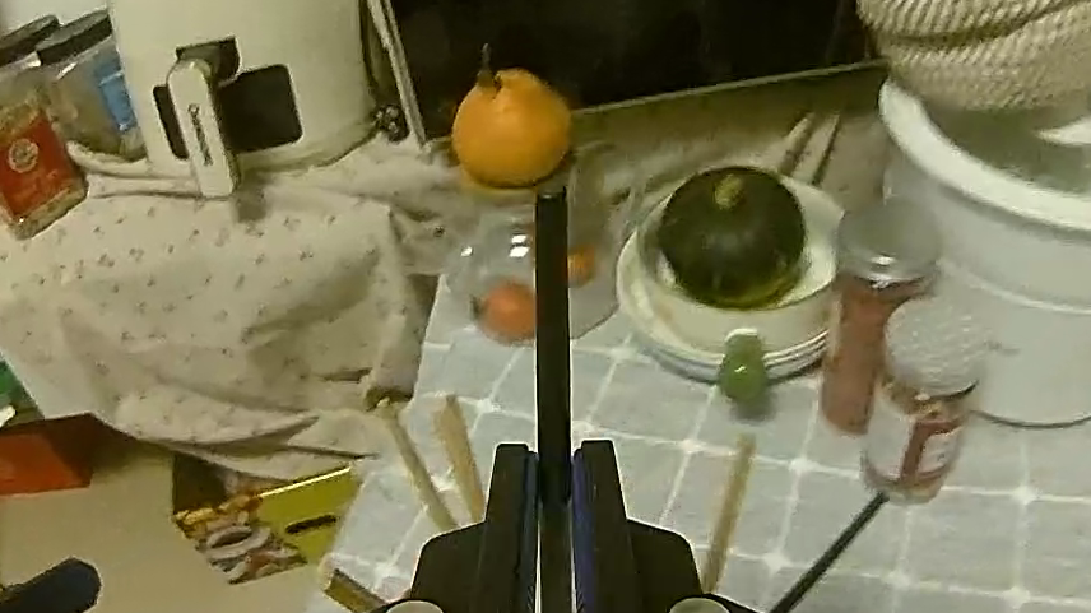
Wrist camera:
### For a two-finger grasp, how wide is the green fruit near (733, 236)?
99 mm.

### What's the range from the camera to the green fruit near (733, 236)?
494 mm.

